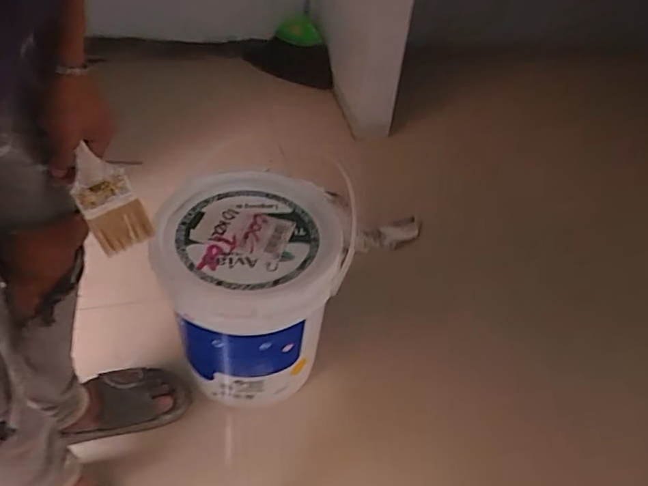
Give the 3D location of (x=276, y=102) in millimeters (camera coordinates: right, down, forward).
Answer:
(-170, -508, 1886)

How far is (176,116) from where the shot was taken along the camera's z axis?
6.271 feet

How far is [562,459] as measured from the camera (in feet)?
1.167

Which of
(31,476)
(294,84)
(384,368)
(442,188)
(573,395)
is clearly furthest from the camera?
(294,84)

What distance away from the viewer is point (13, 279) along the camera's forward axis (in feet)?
2.196

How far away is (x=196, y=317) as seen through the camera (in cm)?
78.3

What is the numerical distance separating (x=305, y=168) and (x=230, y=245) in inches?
37.54

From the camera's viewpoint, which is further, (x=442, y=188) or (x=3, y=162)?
(x=442, y=188)

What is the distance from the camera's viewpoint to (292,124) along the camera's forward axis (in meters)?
1.836

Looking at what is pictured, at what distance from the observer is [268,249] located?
840mm

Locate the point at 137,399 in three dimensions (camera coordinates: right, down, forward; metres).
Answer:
(-0.337, 0.284, 0.943)

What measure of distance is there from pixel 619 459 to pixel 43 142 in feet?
1.842

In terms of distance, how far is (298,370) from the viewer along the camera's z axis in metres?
0.953

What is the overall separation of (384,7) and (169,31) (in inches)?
36.30

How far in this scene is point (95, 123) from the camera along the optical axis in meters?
0.571

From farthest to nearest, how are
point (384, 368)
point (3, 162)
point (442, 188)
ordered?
point (442, 188) → point (384, 368) → point (3, 162)

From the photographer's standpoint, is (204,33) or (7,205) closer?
(7,205)

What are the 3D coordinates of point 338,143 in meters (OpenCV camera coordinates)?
(0.049, -0.339, 1.764)

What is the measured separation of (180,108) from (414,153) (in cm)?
89.5

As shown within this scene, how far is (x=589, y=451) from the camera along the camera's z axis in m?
0.318

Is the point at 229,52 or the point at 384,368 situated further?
the point at 229,52

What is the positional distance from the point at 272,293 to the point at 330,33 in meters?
1.356

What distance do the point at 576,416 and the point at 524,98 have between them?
1.275m
